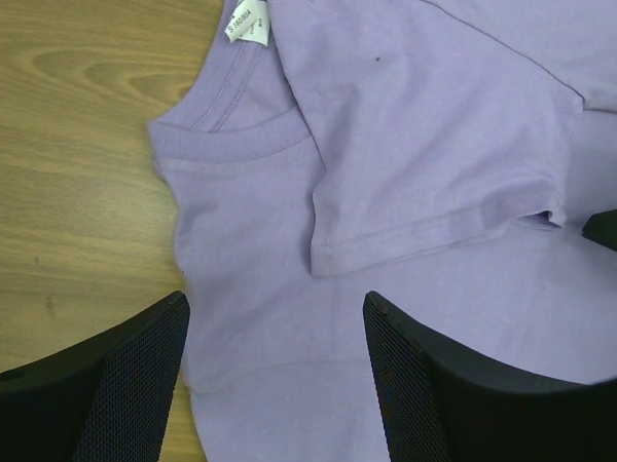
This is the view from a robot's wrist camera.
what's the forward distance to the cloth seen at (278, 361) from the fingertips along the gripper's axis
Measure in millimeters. 23 millimeters
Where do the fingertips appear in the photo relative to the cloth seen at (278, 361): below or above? above
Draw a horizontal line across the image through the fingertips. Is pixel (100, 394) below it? yes
